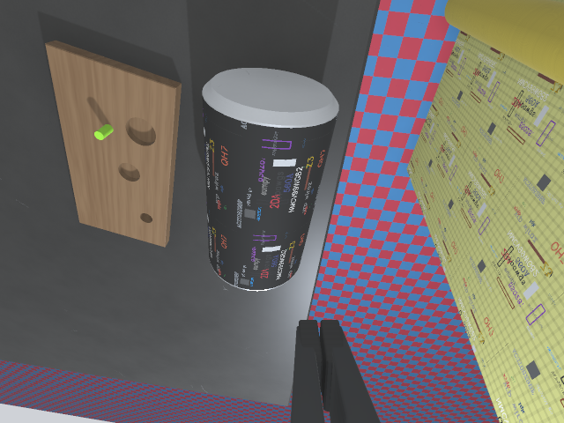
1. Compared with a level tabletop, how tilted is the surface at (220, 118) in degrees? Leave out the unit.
33
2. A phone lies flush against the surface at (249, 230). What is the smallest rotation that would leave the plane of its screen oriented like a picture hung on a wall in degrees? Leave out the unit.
88
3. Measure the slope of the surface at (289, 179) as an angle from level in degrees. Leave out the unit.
28
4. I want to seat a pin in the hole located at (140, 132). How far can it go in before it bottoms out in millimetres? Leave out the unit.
5
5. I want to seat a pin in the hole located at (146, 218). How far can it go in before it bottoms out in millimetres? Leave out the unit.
6
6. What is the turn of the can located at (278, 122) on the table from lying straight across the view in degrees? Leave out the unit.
83
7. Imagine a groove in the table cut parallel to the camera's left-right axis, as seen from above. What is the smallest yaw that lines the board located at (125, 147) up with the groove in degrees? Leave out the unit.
73
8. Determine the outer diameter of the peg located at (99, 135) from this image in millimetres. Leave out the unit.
6
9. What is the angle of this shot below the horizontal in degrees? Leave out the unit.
50
